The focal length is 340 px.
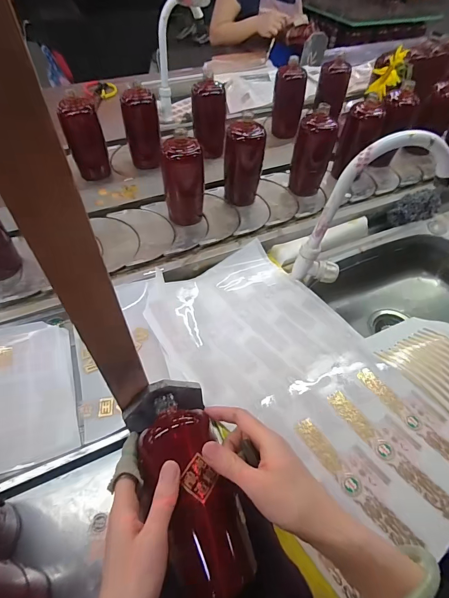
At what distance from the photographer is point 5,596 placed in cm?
30.2

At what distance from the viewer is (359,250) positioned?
753mm

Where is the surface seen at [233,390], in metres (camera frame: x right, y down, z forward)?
(0.014, 0.136, 0.501)

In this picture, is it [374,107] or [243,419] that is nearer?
[243,419]

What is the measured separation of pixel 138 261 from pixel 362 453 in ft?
1.632

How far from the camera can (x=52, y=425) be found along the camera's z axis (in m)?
0.481

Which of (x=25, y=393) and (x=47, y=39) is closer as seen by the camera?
(x=25, y=393)

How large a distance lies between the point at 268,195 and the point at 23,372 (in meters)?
0.626

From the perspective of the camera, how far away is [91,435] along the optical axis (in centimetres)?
47.1

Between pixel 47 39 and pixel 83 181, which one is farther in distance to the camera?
pixel 47 39

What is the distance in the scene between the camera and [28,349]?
546 mm

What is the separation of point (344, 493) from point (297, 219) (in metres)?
0.542

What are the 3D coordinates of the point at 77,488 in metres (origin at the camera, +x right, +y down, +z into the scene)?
(-0.190, 0.245, 0.435)

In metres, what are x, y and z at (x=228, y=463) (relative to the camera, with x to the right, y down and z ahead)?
(0.004, 0.153, 0.312)

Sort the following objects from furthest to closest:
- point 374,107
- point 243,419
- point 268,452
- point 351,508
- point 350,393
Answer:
point 374,107, point 350,393, point 351,508, point 243,419, point 268,452

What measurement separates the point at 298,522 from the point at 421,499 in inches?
9.07

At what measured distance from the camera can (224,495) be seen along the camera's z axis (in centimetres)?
34.1

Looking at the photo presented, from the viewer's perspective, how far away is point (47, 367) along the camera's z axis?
0.534m

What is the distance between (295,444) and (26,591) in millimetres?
327

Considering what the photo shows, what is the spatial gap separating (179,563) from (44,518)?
0.649 feet

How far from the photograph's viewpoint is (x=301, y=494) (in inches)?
11.51

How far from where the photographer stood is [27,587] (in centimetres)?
32.5

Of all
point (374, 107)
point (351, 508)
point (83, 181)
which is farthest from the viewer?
point (83, 181)
